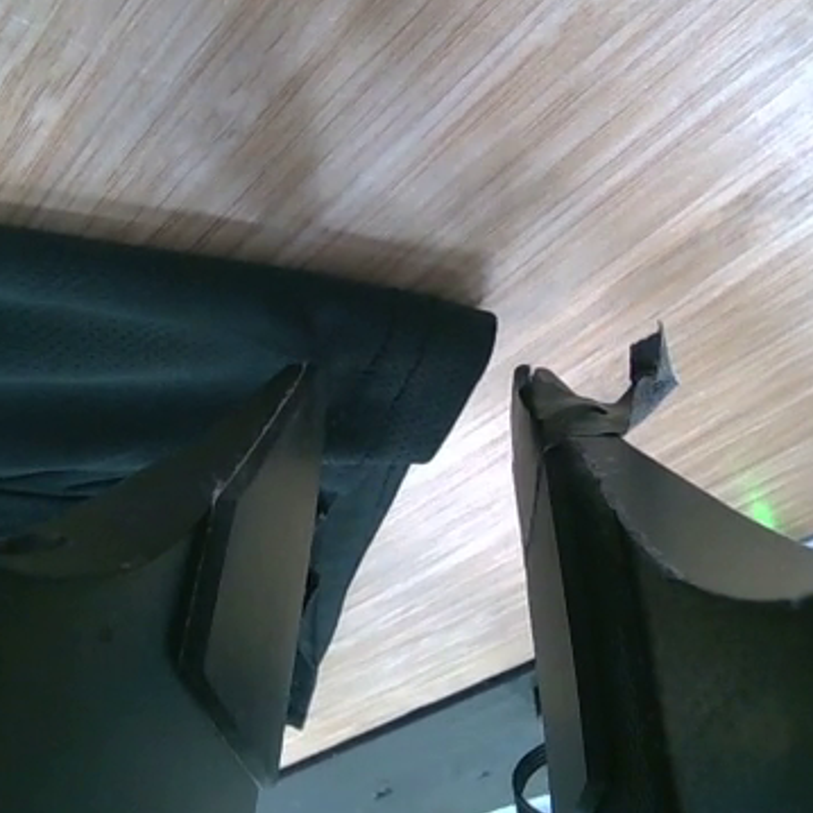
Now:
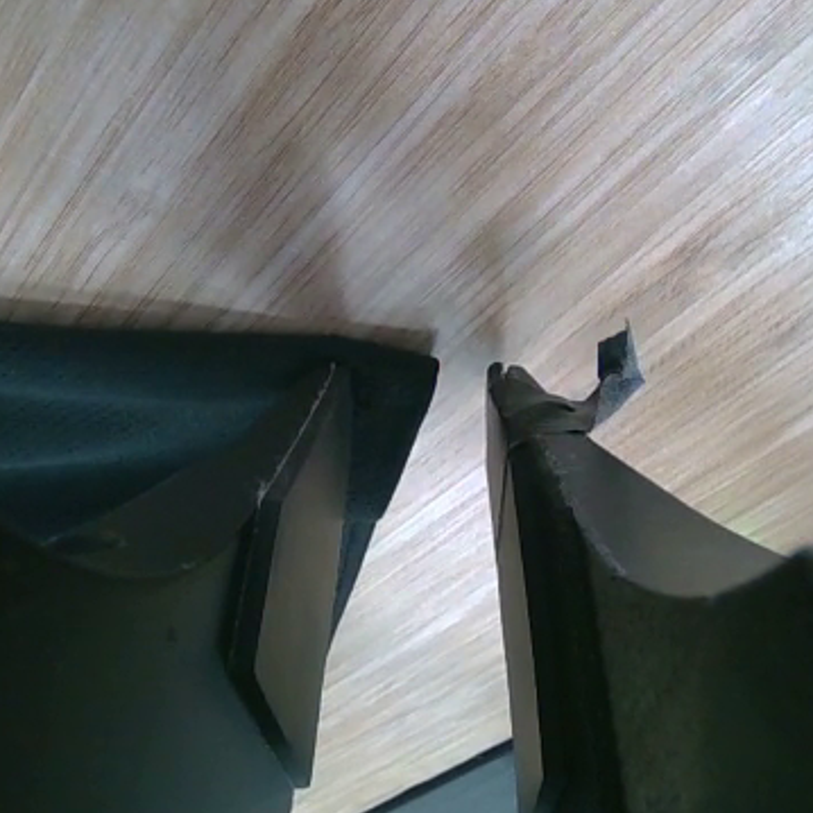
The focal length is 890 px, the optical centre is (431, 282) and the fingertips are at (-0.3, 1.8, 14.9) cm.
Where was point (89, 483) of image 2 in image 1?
[144, 400]
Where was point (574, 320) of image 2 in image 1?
[630, 262]
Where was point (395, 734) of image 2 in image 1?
[407, 657]
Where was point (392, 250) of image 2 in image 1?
[465, 183]
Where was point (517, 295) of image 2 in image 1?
[580, 233]
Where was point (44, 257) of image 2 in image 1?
[125, 173]
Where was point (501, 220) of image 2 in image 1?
[574, 158]
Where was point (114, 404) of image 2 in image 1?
[170, 327]
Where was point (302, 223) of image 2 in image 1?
[381, 152]
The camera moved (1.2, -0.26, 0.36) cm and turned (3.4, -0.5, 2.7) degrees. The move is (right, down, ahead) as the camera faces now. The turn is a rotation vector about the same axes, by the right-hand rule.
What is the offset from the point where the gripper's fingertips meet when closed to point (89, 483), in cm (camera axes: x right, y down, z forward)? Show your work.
Same point in image 1: (144, 400)
Lens distortion: small
With the camera's turn undone = (144, 400) rotated by (-3.4, 0.5, -2.7) degrees = (157, 467)
Disparity in x = 157 - 89 = 68 px
Pixels from centre = 157 - 431 = -274 px
Depth = (focal length * move right - pixels from centre * move ahead) / disparity = (890 * 1.2 - (-274) * 0.36) / 68 = (1068 - (-98.64)) / 68 = 1166.64 / 68 = 17.2 cm
Right of the camera = (x - centre x) * depth / focal length = (89 - 431) * 17.2 / 890 = -6.6 cm
Down from the camera = (y - centre y) * depth / focal length = (483 - 282) * 17.2 / 890 = 3.9 cm
From the fingertips = (right, down, depth) - fingertips = (-6.6, 3.9, 17.2) - (-0.3, 1.8, 14.9) = (-6.3, 2.1, 2.3) cm
Is that point where the fingertips would close? no
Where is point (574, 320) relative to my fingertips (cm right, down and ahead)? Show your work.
Same point in image 1: (630, 262)
Lens distortion: small
With the camera's turn undone = (630, 262) rotated by (-3.4, 0.5, -2.7) degrees = (638, 305)
Disparity in x = 638 - 574 = 64 px
Pixels from centre = 638 - 431 = 207 px
Depth = (focal length * move right - pixels from centre * move ahead) / disparity = (890 * 1.2 - 207 * 0.36) / 64 = (1068 - 74.52) / 64 = 993.48 / 64 = 15.5 cm
Right of the camera = (x - centre x) * depth / focal length = (574 - 431) * 15.5 / 890 = 2.5 cm
Down from the camera = (y - centre y) * depth / focal length = (320 - 282) * 15.5 / 890 = 0.7 cm
From the fingertips = (right, down, depth) - fingertips = (2.5, 0.7, 15.5) - (-0.3, 1.8, 14.9) = (2.8, -1.1, 0.6) cm
Is that point where the fingertips would close? maybe
